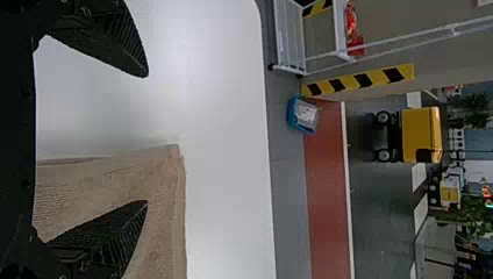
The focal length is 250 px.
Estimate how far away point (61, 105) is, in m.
0.228
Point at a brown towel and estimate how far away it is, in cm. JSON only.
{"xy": [84, 187], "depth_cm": 21.8}
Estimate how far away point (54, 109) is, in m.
0.224
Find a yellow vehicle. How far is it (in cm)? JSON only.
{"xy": [413, 124], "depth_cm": 328.1}
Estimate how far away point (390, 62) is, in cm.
161.6
